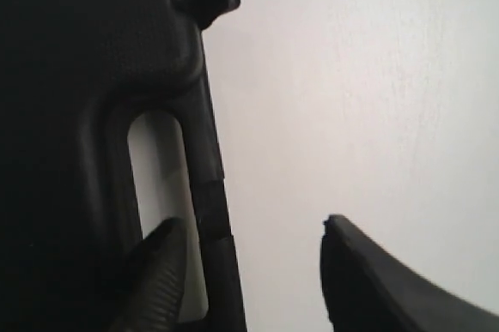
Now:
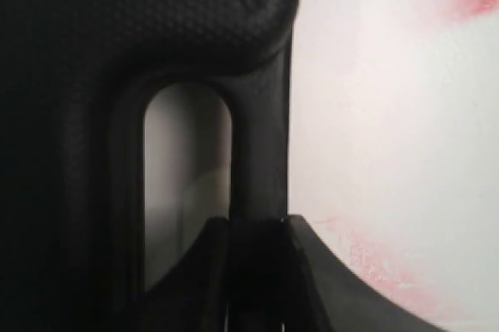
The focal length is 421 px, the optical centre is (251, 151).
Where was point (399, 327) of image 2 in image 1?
on the gripper
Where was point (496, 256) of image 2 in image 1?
out of view
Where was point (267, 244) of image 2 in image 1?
on the gripper
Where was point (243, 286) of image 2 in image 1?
on the gripper
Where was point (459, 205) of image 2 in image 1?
out of view
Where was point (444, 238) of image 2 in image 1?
out of view
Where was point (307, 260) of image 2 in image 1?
on the gripper
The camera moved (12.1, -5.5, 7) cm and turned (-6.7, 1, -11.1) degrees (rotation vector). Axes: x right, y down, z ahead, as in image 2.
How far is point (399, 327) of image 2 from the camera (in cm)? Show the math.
Match in image 1: it moves with the camera, so can't triangulate
Depth by eye ≈ 6.5 cm
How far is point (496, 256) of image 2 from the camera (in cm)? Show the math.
Match in image 1: out of view, so can't triangulate
Depth by eye ≈ 15.1 cm
